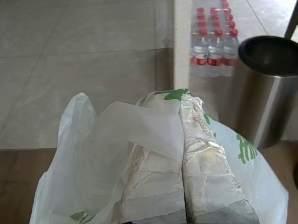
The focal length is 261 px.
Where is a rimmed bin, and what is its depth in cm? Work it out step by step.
Pixel: (267, 86)
Opposite edges: (231, 76), (294, 102)
Size in the image = √((294 - 231)² + (102 - 76)²) = 68 px
Real size ≈ 19.8 cm
Distance = focal length × real size / size in the image = 261 × 19.8 / 68 = 76.0 cm
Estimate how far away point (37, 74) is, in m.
1.254
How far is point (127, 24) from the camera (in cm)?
154.8
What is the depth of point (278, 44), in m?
0.799
